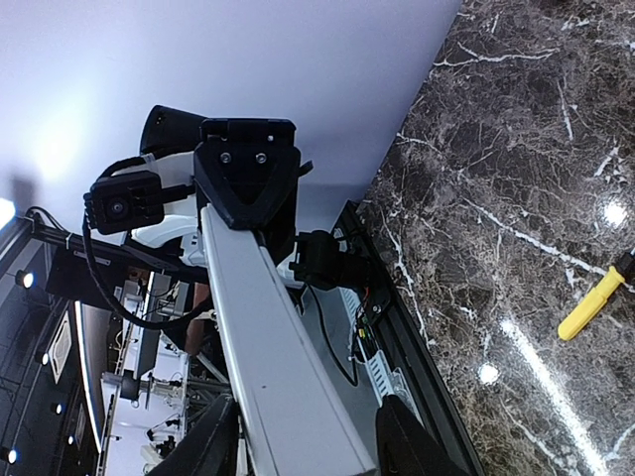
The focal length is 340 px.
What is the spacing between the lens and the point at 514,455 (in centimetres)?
25.2

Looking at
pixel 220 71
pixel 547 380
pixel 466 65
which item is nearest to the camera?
pixel 547 380

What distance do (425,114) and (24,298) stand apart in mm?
4940

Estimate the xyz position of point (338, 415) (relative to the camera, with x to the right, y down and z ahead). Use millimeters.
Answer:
(7, 42, 74)

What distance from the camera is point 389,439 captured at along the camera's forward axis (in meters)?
0.078

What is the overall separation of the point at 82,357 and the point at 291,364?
579.5cm

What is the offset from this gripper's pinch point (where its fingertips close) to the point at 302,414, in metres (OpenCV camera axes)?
(-0.002, -0.010, -0.019)

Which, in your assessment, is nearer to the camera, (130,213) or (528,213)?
(130,213)

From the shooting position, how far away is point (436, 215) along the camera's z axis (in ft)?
1.582

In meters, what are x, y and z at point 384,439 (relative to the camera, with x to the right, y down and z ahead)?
(0.022, 0.057, 0.083)

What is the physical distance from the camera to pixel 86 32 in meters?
0.448

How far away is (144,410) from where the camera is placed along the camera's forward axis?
2903 millimetres

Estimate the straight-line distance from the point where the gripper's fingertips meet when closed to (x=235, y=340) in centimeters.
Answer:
3.1

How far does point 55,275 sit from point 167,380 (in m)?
2.971

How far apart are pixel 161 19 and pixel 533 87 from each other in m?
0.592

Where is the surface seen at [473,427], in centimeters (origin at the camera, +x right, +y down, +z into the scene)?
(18.7, 21.4, 31.3)

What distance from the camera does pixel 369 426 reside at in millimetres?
481

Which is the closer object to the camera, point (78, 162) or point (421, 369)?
point (421, 369)

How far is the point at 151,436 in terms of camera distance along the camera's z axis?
293.7cm

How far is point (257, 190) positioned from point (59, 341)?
16.760 feet

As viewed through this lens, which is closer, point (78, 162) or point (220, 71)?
point (220, 71)

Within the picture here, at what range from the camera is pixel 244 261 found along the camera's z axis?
130 mm

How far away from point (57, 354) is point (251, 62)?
4959mm

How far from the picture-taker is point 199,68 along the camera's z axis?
53.9cm

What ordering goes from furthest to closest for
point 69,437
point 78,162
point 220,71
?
1. point 69,437
2. point 78,162
3. point 220,71

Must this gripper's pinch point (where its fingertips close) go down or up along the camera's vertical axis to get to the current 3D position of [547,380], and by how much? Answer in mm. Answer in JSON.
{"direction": "down", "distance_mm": 85}

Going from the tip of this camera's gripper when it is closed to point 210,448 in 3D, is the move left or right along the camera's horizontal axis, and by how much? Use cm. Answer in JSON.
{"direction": "left", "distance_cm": 2.3}
